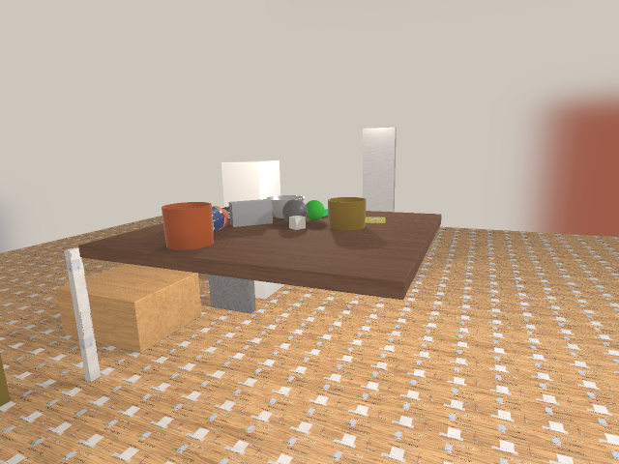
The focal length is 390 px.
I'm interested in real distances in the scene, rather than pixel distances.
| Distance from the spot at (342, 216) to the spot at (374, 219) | 160 mm |
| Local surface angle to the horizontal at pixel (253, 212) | 90° |
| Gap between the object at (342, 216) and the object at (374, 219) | 23 mm |
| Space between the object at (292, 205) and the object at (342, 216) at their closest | 63 mm |
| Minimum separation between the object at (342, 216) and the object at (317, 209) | 51 mm |
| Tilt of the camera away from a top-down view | 77° |
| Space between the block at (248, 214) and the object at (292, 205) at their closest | 30 mm |
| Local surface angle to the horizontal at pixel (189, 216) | 90° |
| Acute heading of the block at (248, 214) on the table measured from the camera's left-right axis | 21° |
